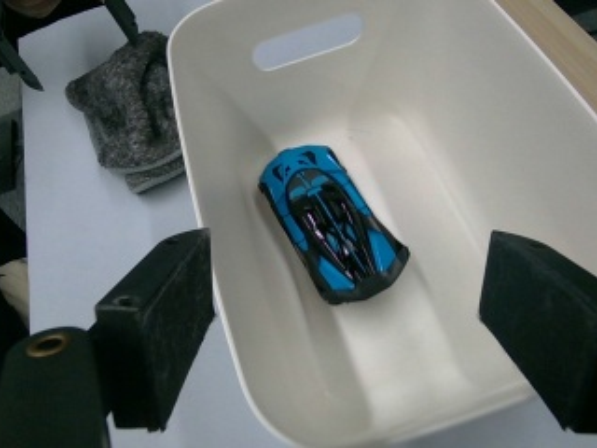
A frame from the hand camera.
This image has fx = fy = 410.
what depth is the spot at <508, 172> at 0.271 m
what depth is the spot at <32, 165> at 0.413 m
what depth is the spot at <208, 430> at 0.280 m
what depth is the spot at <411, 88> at 0.341 m
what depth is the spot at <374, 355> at 0.286 m
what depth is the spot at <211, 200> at 0.219 m
